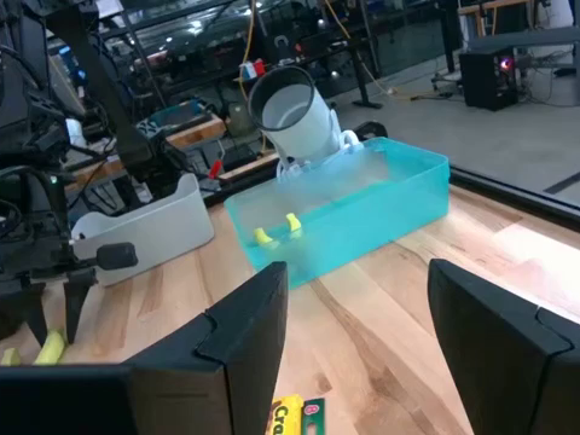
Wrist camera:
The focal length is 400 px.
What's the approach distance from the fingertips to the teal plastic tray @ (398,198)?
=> 316 millimeters
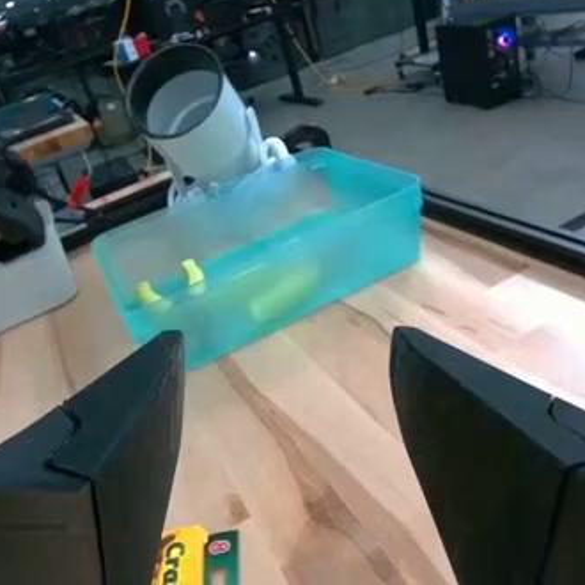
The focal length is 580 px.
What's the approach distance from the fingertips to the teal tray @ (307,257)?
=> 305 millimeters
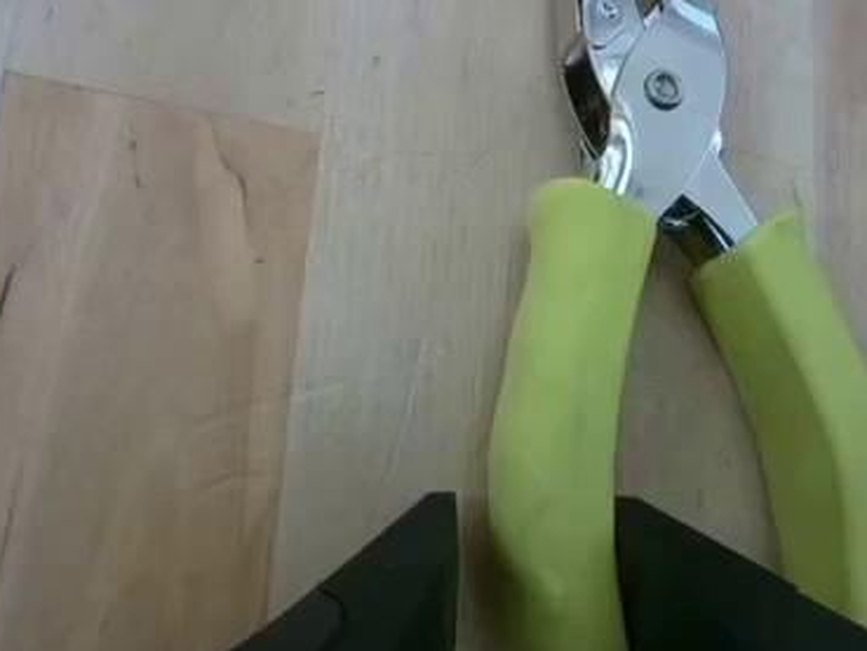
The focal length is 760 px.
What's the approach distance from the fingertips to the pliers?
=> 37 millimeters
